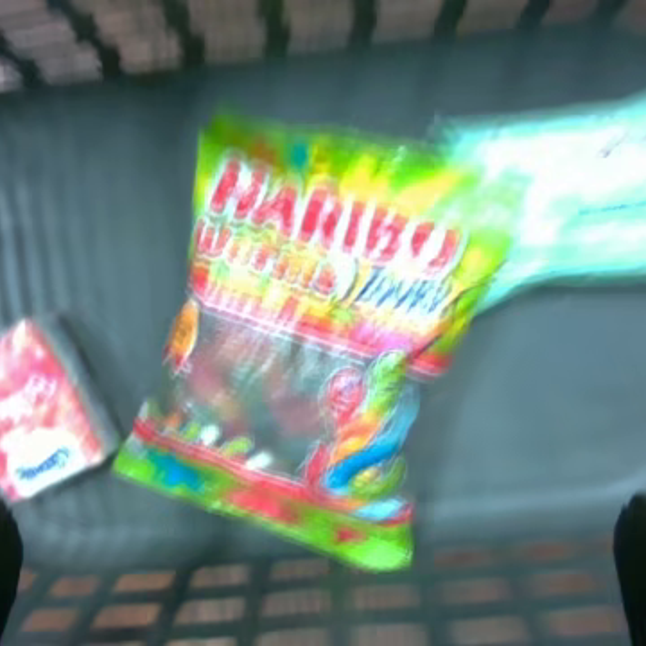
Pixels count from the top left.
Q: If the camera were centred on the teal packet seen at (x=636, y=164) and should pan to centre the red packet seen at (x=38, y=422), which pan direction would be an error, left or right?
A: Right.
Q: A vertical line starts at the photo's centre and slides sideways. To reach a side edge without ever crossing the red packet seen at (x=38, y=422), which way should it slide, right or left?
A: Right.
